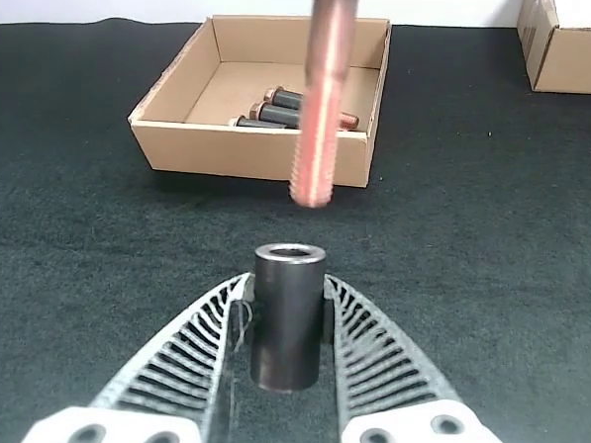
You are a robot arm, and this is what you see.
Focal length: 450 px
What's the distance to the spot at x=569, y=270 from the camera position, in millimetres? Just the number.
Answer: 233
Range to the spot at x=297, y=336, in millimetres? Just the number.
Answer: 121
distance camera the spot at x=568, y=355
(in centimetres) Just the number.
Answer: 20.0
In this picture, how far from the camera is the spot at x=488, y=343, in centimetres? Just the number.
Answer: 20.8
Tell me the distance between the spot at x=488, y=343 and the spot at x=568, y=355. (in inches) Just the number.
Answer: 1.4
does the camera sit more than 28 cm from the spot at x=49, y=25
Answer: yes
